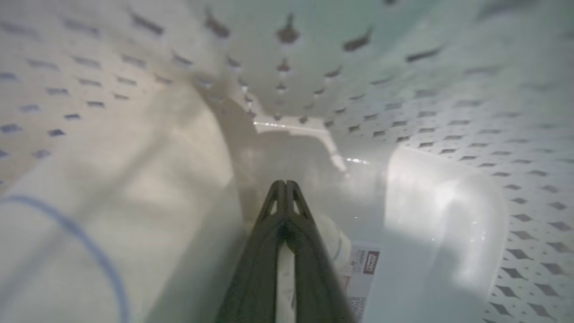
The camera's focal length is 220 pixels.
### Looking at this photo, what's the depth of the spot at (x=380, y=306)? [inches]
The depth of the spot at (x=380, y=306) is 5.2in.

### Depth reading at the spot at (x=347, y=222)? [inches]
The camera depth at the spot at (x=347, y=222) is 5.2in.

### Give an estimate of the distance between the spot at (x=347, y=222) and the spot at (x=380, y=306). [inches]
The distance from the spot at (x=347, y=222) to the spot at (x=380, y=306) is 2.3in.

